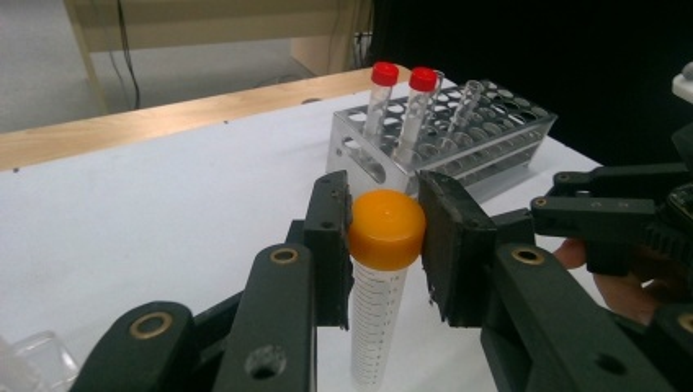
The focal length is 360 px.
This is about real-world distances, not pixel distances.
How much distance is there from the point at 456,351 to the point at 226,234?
7.99 inches

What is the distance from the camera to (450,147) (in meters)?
0.321

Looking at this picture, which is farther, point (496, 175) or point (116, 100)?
point (116, 100)

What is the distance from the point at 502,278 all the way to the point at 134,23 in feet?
5.109

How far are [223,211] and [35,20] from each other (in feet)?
9.328

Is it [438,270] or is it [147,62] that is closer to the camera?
[438,270]

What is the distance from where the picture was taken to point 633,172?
16.9 centimetres

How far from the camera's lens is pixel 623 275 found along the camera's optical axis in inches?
7.06

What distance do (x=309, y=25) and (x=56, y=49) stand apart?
1.472 meters

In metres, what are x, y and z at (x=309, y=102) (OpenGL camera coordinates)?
(-0.055, 0.141, -0.534)

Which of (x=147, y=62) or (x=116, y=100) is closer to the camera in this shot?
(x=116, y=100)

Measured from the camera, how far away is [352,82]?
0.608 meters

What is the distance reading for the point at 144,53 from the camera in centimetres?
205.2

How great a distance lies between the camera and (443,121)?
1.154 ft

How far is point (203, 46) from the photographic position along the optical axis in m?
2.234

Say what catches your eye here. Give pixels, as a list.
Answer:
- clear graduated tube (376, 316)

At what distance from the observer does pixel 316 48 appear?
1928 mm

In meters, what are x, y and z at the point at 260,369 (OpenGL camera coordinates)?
(-0.012, -0.024, -0.048)
